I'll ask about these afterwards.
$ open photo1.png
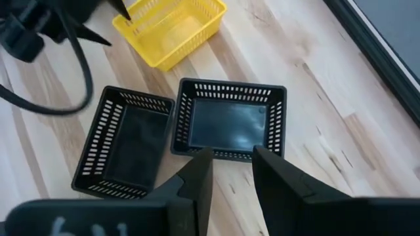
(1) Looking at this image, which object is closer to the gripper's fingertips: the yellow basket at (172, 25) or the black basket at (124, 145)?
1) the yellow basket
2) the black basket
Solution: 2
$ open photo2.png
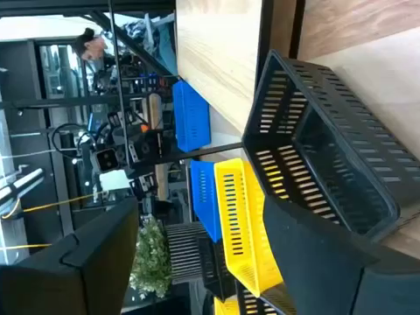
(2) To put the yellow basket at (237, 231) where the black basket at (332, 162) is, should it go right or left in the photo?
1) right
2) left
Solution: 1
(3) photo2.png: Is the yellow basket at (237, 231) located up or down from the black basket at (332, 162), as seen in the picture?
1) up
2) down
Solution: 2
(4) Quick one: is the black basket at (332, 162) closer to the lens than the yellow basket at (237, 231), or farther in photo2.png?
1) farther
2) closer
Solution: 2
